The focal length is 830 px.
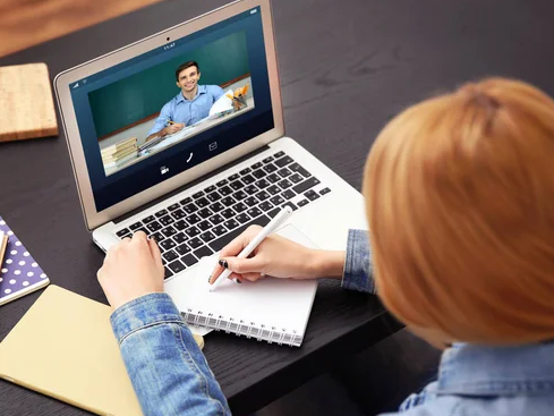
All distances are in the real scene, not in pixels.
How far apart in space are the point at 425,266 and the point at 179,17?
96cm

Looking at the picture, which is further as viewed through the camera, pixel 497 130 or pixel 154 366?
pixel 154 366

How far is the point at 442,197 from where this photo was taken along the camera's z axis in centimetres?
71

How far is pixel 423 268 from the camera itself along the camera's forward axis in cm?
74

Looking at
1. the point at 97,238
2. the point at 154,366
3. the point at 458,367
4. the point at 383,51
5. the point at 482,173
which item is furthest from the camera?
the point at 383,51

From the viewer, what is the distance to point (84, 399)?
3.18 feet

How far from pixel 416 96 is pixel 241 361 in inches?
24.2

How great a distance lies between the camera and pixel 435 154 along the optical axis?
0.71m

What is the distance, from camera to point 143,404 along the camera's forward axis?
947mm

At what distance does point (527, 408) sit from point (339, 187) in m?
0.55

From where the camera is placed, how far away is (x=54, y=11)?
299 centimetres

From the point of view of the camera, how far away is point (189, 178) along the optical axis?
1.26 m

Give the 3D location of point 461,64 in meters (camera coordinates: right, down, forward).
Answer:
(0.33, -0.25, 1.46)

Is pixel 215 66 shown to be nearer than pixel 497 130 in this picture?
No

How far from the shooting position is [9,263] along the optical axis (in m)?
1.14

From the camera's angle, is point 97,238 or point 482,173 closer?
point 482,173

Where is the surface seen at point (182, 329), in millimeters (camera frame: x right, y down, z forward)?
(-115, 148, 1008)

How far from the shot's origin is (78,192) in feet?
3.79

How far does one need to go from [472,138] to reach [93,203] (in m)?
0.63

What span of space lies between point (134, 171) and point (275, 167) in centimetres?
22

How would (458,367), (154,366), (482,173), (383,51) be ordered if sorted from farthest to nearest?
(383,51) > (154,366) > (458,367) > (482,173)

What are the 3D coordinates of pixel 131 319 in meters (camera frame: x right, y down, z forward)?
(-0.18, 0.14, 1.01)

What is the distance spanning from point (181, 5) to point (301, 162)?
1.57 feet
